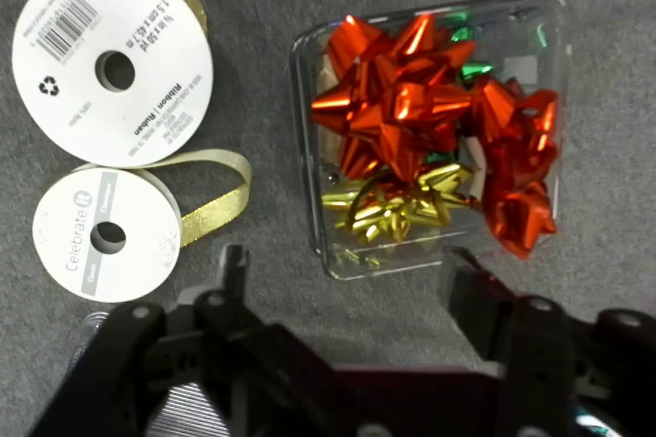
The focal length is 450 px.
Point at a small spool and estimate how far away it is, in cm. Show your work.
Position in the image: (140, 243)
Edges: (31, 227), (180, 242)
Size in pixels = sqrt((180 - 31)^2 + (242 - 227)^2) = 150 px
Real size ≈ 8.3 cm
Depth = focal length * real size / size in pixels = 450 * 8.3 / 150 = 24.9 cm
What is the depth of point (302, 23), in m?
0.248
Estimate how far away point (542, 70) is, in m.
0.265
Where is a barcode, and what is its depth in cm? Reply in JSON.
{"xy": [67, 27], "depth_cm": 21.8}
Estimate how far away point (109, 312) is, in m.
0.292
